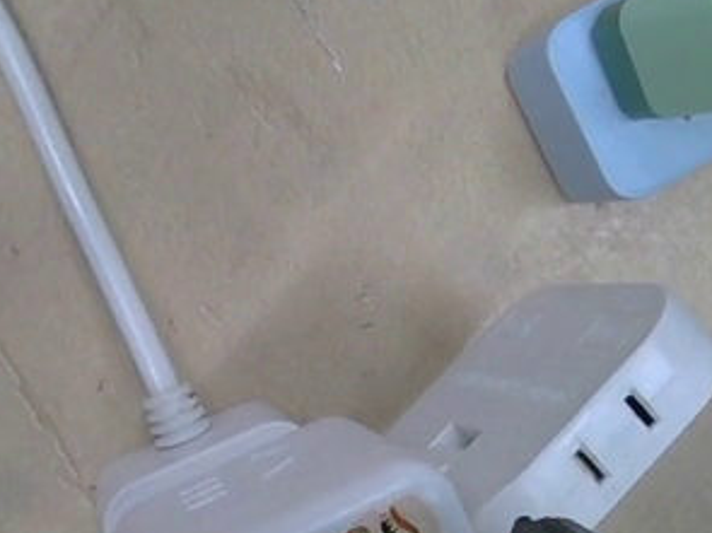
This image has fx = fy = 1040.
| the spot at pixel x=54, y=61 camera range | 235mm |
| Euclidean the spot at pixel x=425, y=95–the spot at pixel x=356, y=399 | 75mm |
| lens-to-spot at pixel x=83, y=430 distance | 234mm |
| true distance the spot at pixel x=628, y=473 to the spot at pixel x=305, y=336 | 96mm |
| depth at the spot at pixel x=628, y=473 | 174mm |
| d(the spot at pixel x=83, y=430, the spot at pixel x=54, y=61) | 84mm |
